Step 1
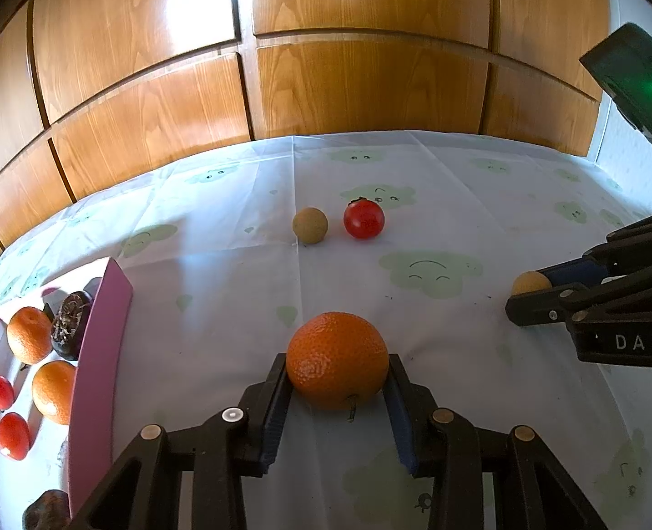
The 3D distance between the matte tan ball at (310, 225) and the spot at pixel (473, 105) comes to forty centimetres.
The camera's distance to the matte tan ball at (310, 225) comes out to eighteen centimetres.
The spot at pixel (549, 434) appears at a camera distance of eight centimetres.
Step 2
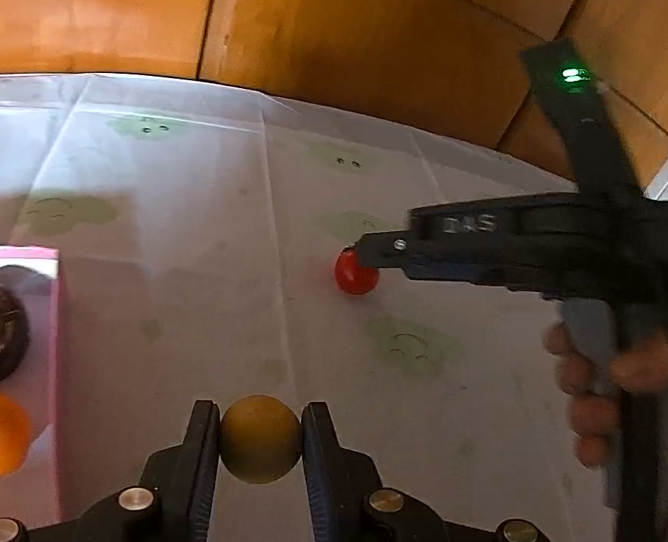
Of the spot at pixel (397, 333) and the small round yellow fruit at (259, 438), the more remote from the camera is the spot at pixel (397, 333).
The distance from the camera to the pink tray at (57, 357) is fifteen centimetres.
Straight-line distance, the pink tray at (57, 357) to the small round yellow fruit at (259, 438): ten centimetres.
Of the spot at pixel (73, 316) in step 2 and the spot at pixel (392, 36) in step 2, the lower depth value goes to the spot at pixel (73, 316) in step 2.
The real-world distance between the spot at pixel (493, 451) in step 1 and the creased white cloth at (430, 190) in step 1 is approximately twenty-three centimetres.
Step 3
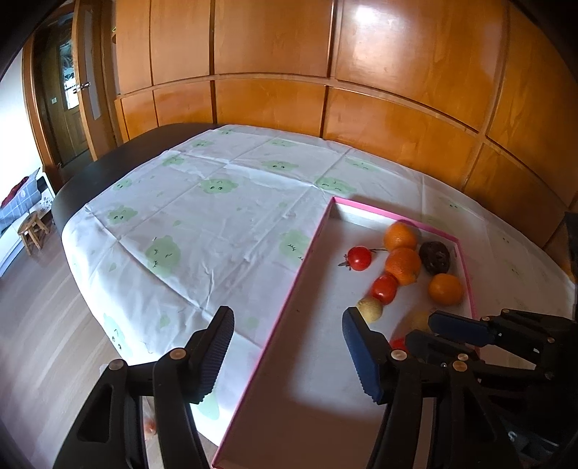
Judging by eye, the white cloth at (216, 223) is twenty-seven centimetres from the camera.
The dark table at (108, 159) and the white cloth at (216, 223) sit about fifty-three centimetres from each other.
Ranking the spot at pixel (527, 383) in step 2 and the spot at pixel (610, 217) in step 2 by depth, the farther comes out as the spot at pixel (527, 383) in step 2.
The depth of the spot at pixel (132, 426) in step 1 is nine centimetres.
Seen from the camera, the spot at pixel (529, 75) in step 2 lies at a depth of sixteen centimetres.
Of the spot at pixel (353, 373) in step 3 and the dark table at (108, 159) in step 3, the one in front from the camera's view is the spot at pixel (353, 373) in step 3.
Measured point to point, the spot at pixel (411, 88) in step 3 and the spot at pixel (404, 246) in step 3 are thirty-nine centimetres apart.
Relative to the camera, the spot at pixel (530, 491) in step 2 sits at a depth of twenty-two centimetres.
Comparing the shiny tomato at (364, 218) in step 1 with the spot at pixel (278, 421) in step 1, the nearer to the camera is the spot at pixel (278, 421) in step 1.
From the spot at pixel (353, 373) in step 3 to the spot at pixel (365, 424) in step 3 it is five centimetres.
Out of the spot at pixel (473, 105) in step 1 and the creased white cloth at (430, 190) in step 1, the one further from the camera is the spot at pixel (473, 105) in step 1.
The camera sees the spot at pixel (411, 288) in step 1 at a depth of sixteen centimetres.
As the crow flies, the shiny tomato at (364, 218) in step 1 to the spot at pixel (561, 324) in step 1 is fifteen centimetres.
